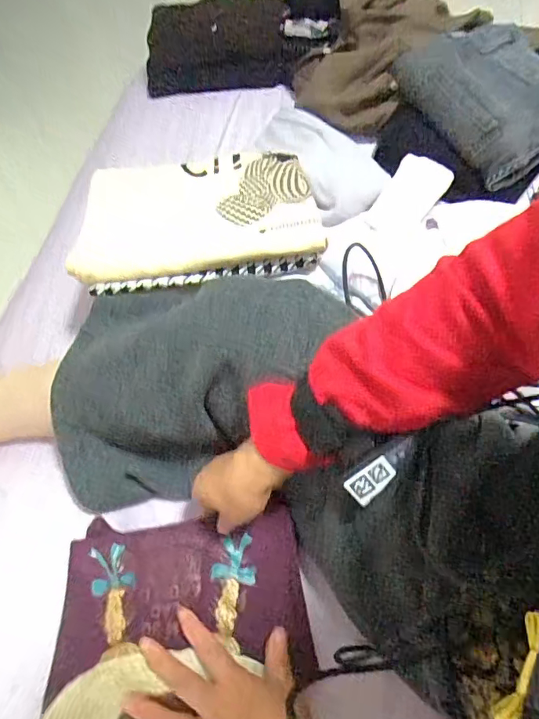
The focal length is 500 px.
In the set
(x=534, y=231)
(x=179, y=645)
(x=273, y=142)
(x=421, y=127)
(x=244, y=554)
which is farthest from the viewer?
(x=273, y=142)

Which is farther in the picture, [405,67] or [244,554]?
[405,67]

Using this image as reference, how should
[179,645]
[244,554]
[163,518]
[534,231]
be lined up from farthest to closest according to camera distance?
[163,518] → [244,554] → [179,645] → [534,231]

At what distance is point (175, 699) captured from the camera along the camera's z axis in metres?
0.39

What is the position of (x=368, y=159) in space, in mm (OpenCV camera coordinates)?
(136, -275, 684)

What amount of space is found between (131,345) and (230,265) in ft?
0.47

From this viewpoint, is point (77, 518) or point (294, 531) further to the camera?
point (77, 518)

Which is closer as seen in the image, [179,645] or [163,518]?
[179,645]

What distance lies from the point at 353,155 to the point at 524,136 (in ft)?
0.69

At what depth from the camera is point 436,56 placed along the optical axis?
658 millimetres

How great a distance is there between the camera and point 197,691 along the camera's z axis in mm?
392

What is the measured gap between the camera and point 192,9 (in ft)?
2.80

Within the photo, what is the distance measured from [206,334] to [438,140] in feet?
1.39

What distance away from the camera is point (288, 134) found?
71.2 centimetres

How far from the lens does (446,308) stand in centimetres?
30.1

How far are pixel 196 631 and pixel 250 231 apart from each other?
1.283 feet

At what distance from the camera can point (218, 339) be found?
42.1 centimetres

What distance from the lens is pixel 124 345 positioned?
18.76 inches

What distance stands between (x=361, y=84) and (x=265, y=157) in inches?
8.21

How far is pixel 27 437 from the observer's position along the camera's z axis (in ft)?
1.88

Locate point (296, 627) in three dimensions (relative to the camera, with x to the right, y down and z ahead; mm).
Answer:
(24, 235, 437)

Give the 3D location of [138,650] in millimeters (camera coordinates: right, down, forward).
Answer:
(-109, 242, 415)

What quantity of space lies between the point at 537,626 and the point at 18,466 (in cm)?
54.4
